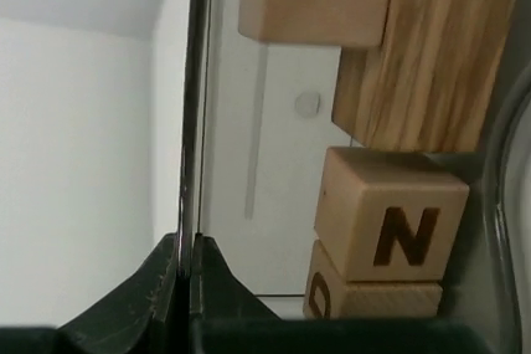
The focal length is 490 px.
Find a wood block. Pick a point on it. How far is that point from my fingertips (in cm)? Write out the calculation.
Where the fingertips would meet: pixel (189, 247), depth ~ 14.9 cm
Wood block: pixel (333, 298), depth ~ 15.5 cm
Ahead = object depth - fingertip depth = 15.5 - 14.9 = 0.6 cm
Right of the fingertips ~ 4.5 cm
Down from the fingertips ~ 1.7 cm
Total distance = sqrt(ahead**2 + right**2 + down**2) = sqrt(0.6**2 + 4.5**2 + 1.7**2) = 4.8 cm
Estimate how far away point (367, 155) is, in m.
0.161
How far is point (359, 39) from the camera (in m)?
0.131
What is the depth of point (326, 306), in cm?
15.8
